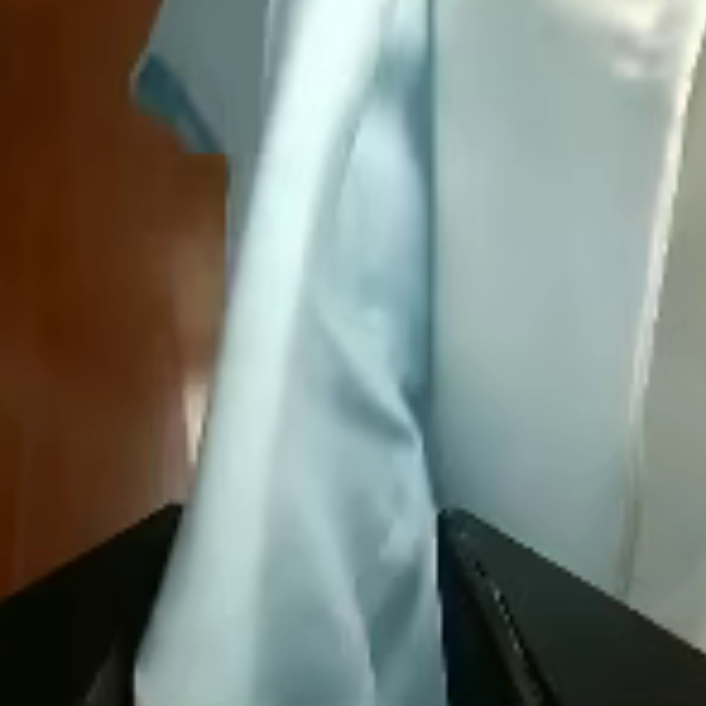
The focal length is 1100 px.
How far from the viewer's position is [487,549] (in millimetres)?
154

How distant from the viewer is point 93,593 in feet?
0.418

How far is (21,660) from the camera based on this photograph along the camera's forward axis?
10.9cm

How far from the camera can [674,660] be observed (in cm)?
11.6

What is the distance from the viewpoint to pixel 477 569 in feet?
0.495

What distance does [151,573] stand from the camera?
0.143 metres

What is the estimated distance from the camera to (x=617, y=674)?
11.1 centimetres

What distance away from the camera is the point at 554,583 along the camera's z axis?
0.137 m
